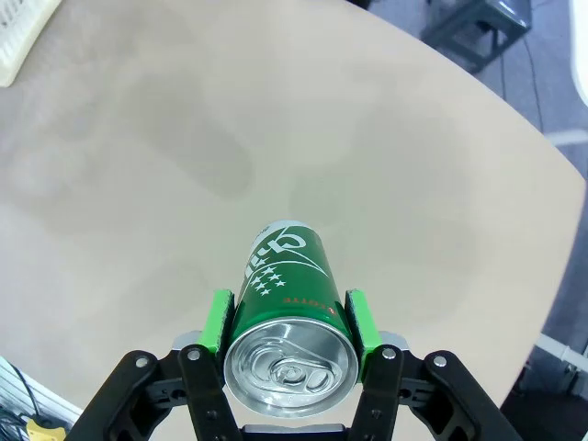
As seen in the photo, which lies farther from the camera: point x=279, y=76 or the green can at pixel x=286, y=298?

Point x=279, y=76

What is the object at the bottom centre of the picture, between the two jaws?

It is a green drink can with a silver top.

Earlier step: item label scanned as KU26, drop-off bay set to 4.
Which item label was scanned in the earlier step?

The scanned item label was KU26.

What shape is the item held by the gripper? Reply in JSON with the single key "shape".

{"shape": "cylinder"}

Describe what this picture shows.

A black gripper with bright green pads holds a green drink can over a pale table with a curved edge, with a grey floor and a dark stool beyond it.

